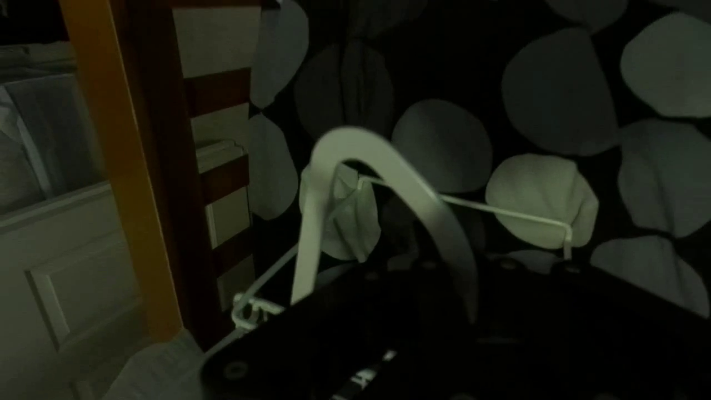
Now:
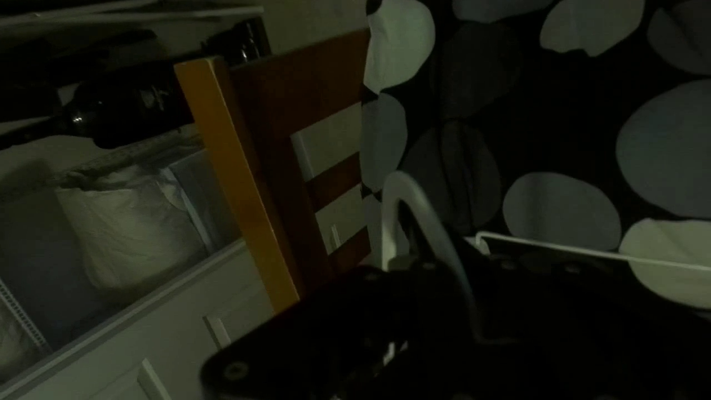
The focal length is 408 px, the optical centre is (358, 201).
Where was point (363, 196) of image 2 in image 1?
[250, 116]
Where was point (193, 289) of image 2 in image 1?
[16, 234]
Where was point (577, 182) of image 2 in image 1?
[463, 113]
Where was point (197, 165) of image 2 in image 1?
[46, 93]
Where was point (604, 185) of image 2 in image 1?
[486, 118]
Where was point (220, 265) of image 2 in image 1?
[60, 211]
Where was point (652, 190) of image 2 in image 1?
[524, 124]
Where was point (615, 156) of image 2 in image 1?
[499, 89]
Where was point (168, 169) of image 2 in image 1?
[2, 87]
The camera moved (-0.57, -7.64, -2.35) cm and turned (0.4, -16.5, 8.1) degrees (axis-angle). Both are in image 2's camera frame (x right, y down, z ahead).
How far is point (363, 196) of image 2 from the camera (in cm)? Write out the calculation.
Match in image 1: (250, 116)
Lens distortion: small
Corrected for the turn = (250, 116) rotated by (-0.4, 16.5, -8.1) degrees = (359, 129)
Parallax in y = 129 − 196 = -67 px
Pixels from centre = 129 − 201 = -72 px
Depth = (focal length × move down − pixels from centre × move ahead) / parallax = (408 × (-7.64) − (-72) × (-2.35)) / (-67) = (-3117.12 − 169.2) / (-67) = -3286.32 / (-67) = 49.0 cm
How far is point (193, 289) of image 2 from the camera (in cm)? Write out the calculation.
Match in image 1: (16, 234)
Lens distortion: small
Corrected for the turn = (16, 234) rotated by (-0.4, 16.5, -8.1) degrees = (187, 264)
Parallax in y = 264 − 289 = -25 px
Pixels from centre = 264 − 201 = 63 px
Depth = (focal length × move down − pixels from centre × move ahead) / parallax = (408 × (-7.64) − 63 × (-2.35)) / (-25) = (-3117.12 − (-148.05)) / (-25) = -2969.07 / (-25) = 118.8 cm
